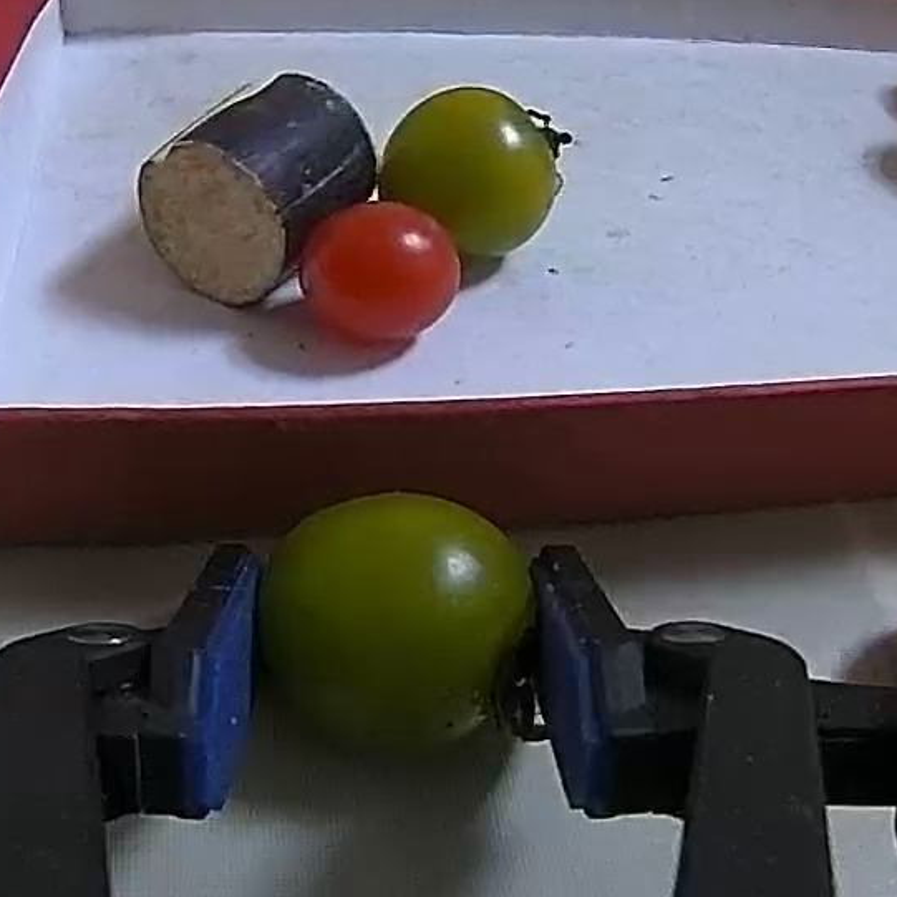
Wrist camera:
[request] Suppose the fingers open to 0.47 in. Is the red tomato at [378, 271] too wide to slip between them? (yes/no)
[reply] yes
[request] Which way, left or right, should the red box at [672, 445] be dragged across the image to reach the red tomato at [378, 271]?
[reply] left
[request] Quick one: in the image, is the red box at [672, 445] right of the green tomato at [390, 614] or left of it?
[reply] right
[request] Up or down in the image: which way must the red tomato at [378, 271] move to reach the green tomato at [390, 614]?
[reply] down
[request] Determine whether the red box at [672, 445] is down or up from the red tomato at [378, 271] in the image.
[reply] down
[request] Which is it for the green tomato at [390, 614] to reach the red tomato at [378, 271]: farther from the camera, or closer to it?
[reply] farther
